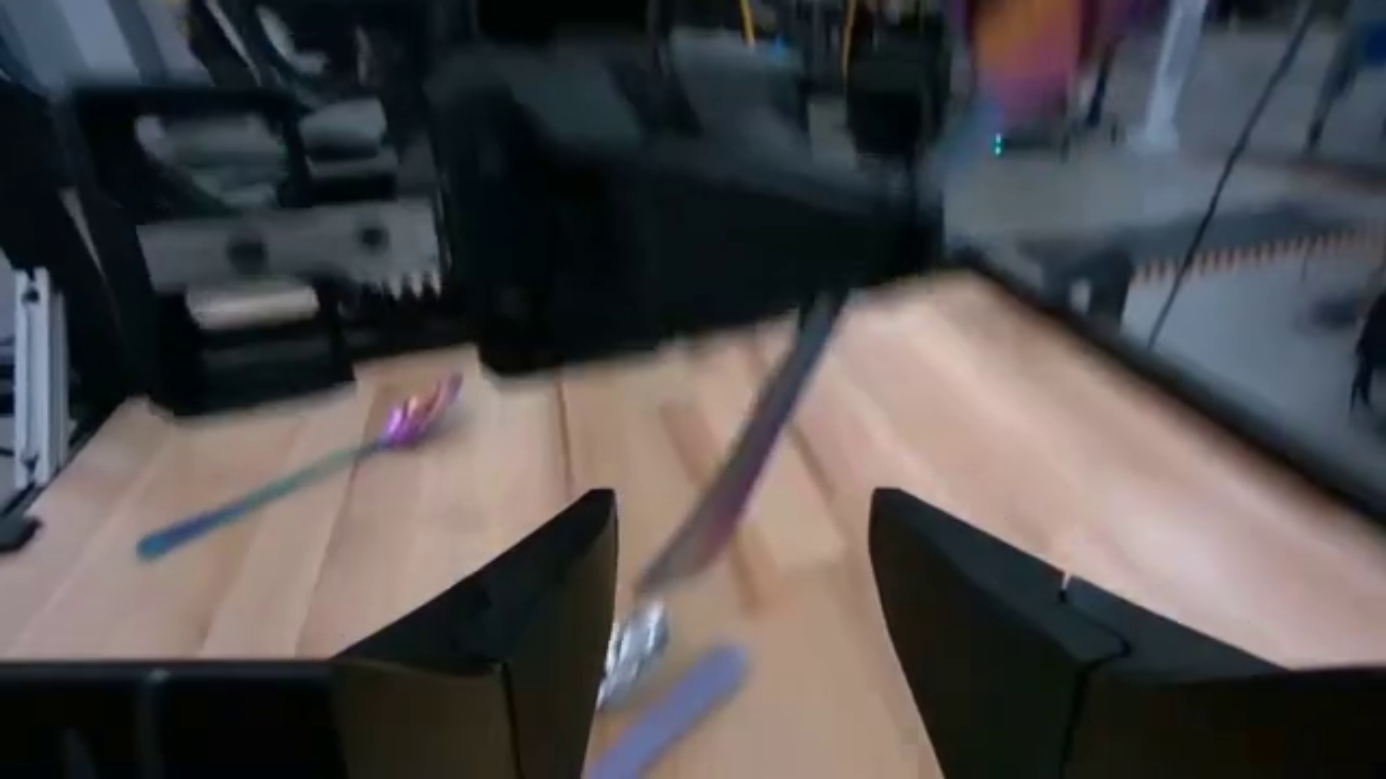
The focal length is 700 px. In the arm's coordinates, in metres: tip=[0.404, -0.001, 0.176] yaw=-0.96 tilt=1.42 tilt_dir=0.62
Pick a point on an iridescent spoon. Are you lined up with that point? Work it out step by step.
Iridescent spoon: at (416, 414)
Spot straight below the gripper: below the image
Offset right in the image ~ -0.206 m
Offset up in the image ~ 0.321 m
Image right, in the arm's axes = (cos(yaw), sin(yaw)) = (cos(-0.96), sin(-0.96)) = (0.574, -0.819)
Image up, in the arm's axes = (-sin(yaw), cos(yaw)) = (0.819, 0.574)
Move = offset right * image right + offset up * image up = -0.206 * (0.574, -0.819) + 0.321 * (0.819, 0.574) = (0.145, 0.353) m
Goal = tip + move = (0.404, -0.001) + (0.145, 0.353) = (0.549, 0.352) m
Length of the move = sqrt(0.145**2 + 0.353**2) = 0.382 m
Lined up (within 0.02 m)? 0.382 >= 0.02, so no
